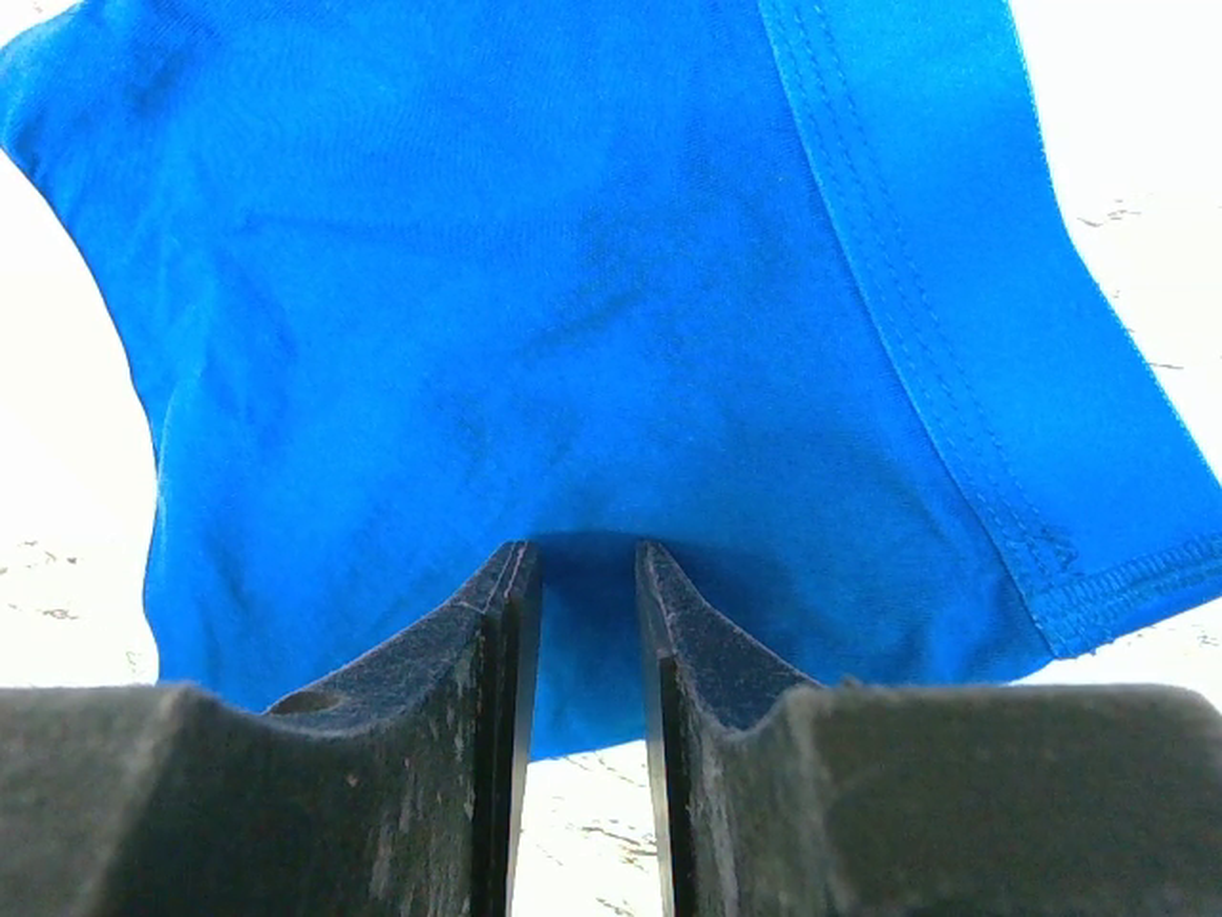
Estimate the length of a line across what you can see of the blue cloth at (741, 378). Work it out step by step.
Real span ~ 20.1 cm
Endpoints: (134, 378), (1152, 378)
Span in pixels = 1152 - 134 = 1018 px
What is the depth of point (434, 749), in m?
0.070
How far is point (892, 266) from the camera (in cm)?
11.8
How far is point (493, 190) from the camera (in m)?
0.134
